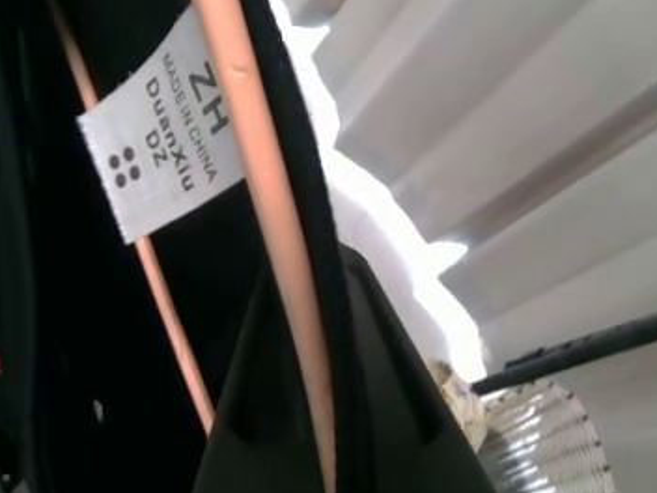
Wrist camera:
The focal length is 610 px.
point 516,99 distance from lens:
45.2 in.
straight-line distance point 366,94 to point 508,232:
17.0 in.
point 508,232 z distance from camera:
50.2 in.
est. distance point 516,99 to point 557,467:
25.1 in.
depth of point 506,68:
44.8 in.
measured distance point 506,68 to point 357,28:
14.7 in.
